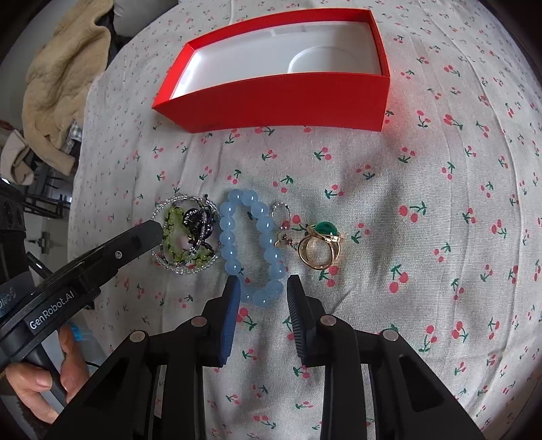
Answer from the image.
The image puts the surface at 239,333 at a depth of 13.6 cm.
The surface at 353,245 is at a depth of 12.1 cm.
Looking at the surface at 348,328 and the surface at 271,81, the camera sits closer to the surface at 348,328.
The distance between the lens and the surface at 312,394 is 10.4 cm.
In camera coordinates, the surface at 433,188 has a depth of 9.9 cm.
